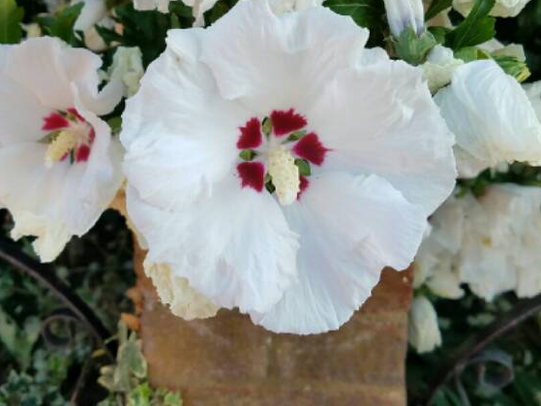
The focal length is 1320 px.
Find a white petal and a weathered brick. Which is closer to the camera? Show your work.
White petal: pixel (179, 128), depth ≈ 41.4 cm
Weathered brick: pixel (288, 373), depth ≈ 59.5 cm
Compare the depths: 41.4 < 59.5
Answer: white petal
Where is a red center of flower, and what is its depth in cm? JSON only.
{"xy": [274, 140], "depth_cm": 44.9}
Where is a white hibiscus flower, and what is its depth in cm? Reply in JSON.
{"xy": [284, 164], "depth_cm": 43.1}
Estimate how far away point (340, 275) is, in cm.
42.9
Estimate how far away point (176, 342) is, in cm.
59.5
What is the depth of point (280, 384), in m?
0.598
